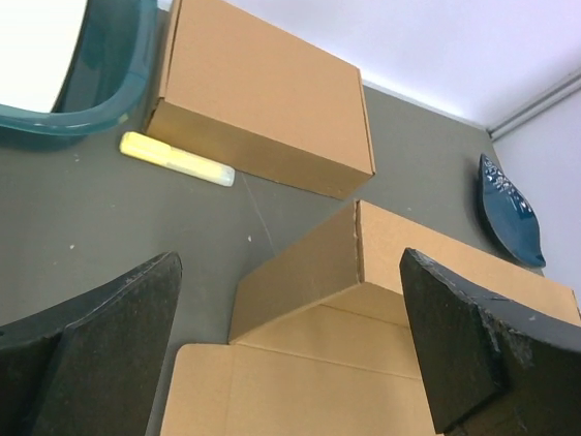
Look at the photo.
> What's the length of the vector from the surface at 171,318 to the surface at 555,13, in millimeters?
761
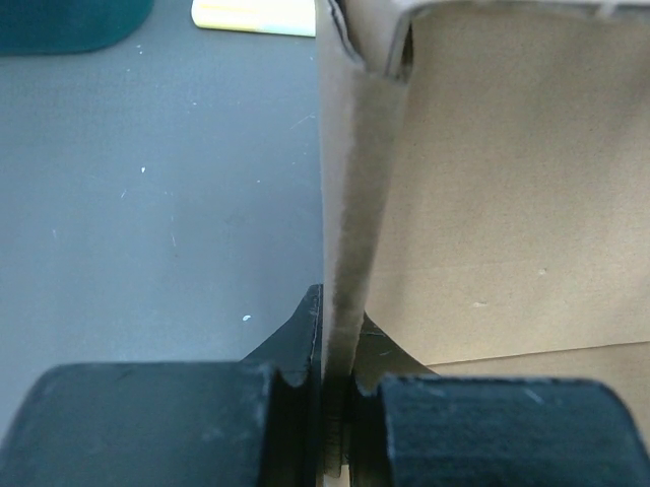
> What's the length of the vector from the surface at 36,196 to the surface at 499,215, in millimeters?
241
